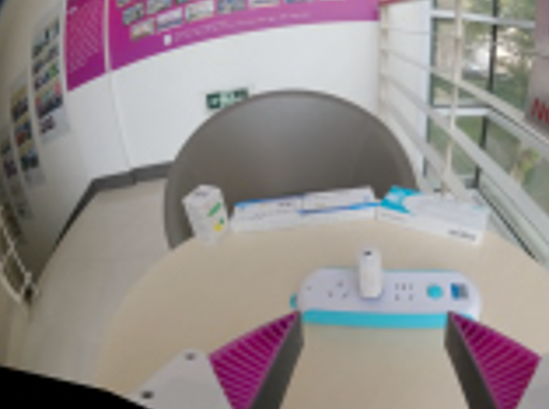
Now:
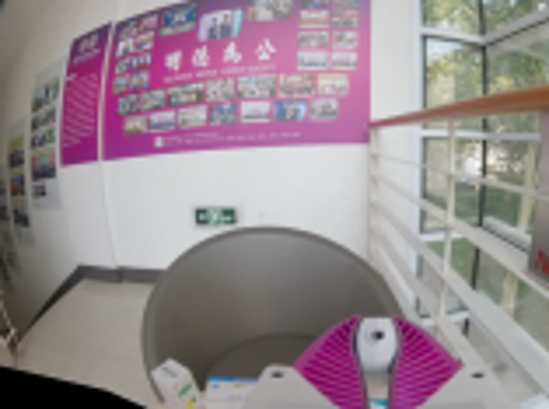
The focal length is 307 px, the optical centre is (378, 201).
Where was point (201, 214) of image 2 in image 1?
[212, 99]
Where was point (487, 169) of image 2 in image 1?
[497, 52]
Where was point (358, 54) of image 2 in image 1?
out of view
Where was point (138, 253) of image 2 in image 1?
[150, 150]
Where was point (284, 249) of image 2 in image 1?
[299, 109]
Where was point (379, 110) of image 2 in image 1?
out of view
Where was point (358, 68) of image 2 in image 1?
out of view
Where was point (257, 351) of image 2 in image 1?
hidden
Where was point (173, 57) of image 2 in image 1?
out of view
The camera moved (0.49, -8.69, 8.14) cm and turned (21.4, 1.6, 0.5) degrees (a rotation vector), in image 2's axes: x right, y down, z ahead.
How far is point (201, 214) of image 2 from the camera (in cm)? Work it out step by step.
In image 1: (212, 99)
Lens distortion: too large to triangulate
Depth by eye ≈ 197.3 cm
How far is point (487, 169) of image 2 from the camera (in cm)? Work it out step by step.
In image 1: (497, 52)
Lens distortion: too large to triangulate
Depth by eye ≈ 238.2 cm
